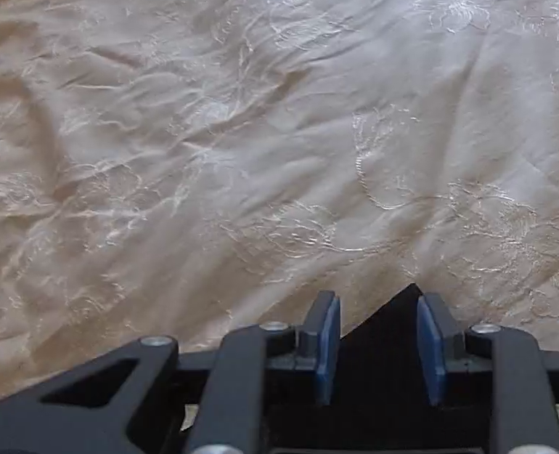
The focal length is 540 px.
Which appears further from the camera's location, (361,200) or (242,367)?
(361,200)

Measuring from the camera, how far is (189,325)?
335mm

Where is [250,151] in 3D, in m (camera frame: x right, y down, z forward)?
(-0.022, -0.055, 0.397)

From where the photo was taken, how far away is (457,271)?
29.3cm

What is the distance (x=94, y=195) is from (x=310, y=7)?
0.257 m

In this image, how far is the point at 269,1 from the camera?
0.500 meters

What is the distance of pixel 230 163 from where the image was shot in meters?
0.397

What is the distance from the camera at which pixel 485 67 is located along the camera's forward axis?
1.191ft

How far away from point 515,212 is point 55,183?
38.1 centimetres

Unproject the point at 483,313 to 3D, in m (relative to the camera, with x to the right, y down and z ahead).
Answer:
(0.108, 0.048, 0.275)

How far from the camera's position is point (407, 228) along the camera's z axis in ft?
1.051

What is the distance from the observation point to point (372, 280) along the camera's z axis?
311mm

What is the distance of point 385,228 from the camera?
32.5cm

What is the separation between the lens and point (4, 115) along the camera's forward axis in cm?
56.5

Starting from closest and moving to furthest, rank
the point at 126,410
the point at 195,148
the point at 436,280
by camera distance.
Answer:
the point at 126,410
the point at 436,280
the point at 195,148

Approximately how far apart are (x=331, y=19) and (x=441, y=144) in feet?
0.597

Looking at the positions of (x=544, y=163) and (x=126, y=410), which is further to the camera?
(x=544, y=163)

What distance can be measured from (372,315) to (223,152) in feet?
0.596

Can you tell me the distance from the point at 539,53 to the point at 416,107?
0.106 metres

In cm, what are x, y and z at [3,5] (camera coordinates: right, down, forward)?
(-47.6, -34.6, 76.7)

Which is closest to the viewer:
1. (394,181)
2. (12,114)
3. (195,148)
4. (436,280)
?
(436,280)

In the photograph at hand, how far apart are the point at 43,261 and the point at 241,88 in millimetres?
219

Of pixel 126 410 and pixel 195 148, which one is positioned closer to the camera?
pixel 126 410
